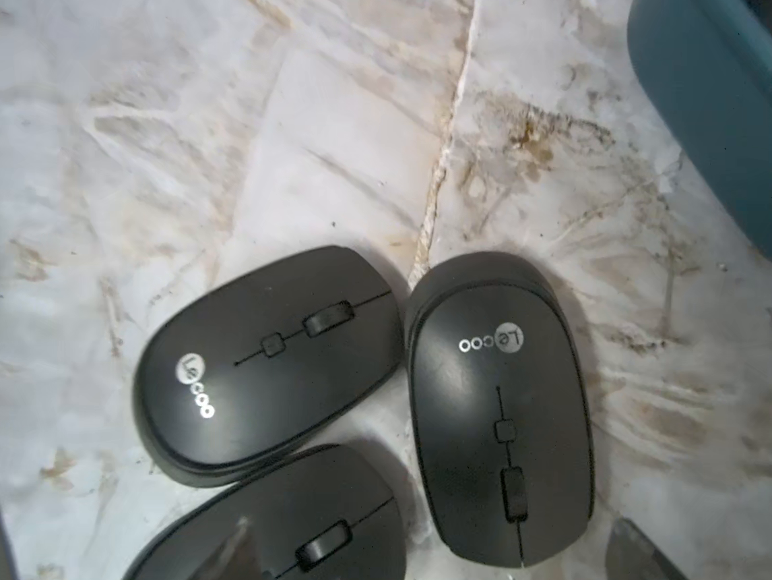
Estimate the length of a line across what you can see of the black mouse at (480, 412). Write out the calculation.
Physical size ≈ 5.6 cm
Opposite edges: (413, 423), (584, 396)
Apparent size = √((584 - 413)² + (423 - 396)²) = 173 px
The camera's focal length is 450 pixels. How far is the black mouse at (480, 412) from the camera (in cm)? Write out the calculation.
Distance = focal length × physical size / apparent size = 450 × 5.6 / 173 = 14.6 cm
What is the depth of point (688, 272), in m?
0.176
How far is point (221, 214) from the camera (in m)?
0.189
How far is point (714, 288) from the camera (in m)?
0.175
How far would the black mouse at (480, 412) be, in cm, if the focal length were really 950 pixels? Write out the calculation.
Distance = focal length × physical size / apparent size = 950 × 5.6 / 173 = 30.8 cm
